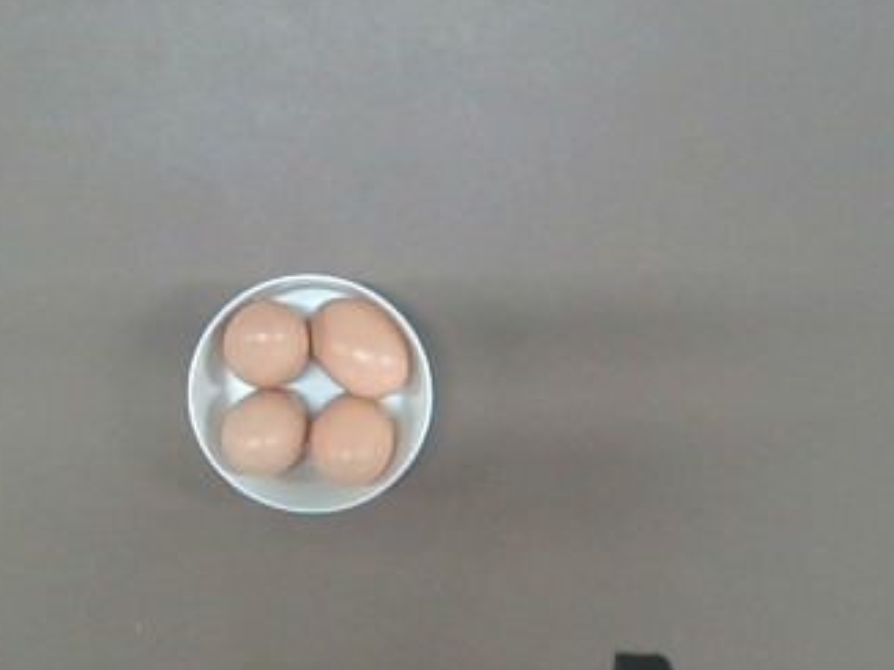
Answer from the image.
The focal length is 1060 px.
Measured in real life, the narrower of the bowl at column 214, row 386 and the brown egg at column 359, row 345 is the brown egg.
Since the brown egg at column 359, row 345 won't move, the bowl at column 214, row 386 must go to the right in the image to meet it.
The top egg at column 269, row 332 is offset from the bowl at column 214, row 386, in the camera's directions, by 3.0 cm right, 2.8 cm up and 2.4 cm back.
